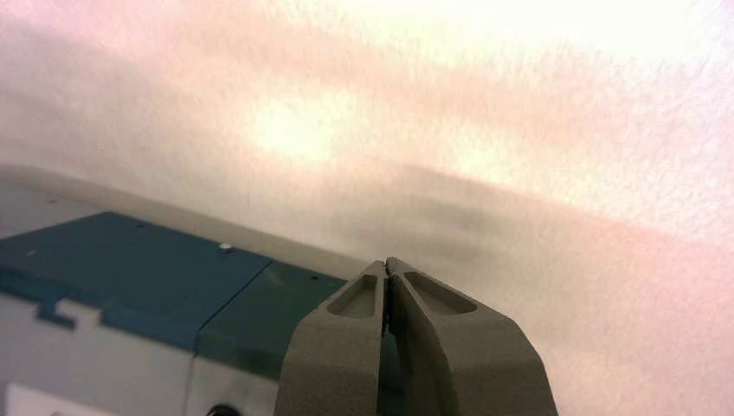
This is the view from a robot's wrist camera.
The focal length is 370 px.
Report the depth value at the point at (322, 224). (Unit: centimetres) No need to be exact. 20 cm
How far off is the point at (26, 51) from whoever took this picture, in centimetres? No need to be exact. 20 cm
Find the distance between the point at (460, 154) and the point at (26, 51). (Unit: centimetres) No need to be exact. 24 cm
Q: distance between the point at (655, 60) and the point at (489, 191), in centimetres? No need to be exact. 9 cm
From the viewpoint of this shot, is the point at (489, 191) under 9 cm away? no
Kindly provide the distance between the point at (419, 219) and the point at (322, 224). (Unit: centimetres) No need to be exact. 5 cm
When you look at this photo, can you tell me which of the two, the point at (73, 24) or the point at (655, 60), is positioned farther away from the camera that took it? the point at (73, 24)
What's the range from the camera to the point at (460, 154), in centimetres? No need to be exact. 19 cm
